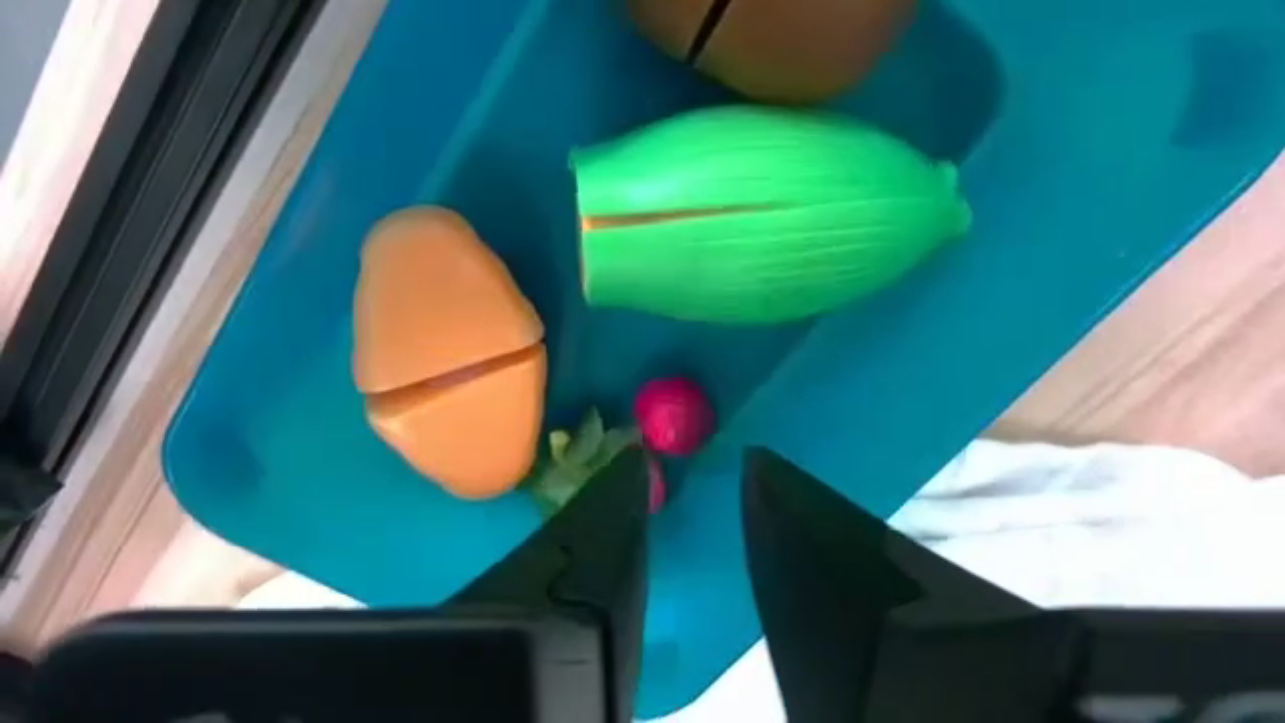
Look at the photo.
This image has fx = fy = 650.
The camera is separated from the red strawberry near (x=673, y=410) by 0.184 m.
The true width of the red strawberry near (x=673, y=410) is 0.023 m.
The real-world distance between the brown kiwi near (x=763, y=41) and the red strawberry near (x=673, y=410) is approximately 0.098 m.
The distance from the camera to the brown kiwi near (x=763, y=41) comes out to 0.119 m.
